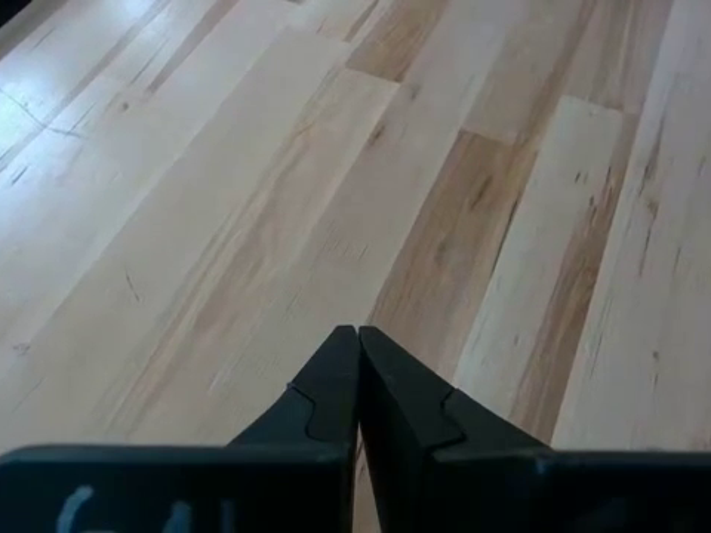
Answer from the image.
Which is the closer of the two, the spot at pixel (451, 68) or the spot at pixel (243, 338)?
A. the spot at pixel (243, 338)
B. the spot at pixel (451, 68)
A.

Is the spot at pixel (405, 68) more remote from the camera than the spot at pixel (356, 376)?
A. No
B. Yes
B.

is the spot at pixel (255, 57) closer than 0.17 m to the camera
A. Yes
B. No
B.

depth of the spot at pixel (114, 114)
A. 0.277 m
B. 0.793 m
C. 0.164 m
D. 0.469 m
A.

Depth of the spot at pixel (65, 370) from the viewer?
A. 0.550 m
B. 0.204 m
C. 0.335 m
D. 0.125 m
B.

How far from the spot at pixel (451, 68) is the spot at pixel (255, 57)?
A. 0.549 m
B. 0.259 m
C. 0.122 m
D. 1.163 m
C.

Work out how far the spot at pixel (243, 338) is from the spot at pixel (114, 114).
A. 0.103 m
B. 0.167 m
B.

